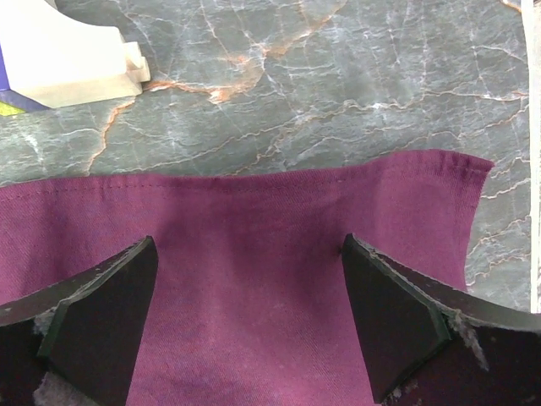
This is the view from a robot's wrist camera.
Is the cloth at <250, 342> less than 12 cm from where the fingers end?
Yes.
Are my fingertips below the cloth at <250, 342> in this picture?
No.
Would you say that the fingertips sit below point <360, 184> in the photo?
Yes.
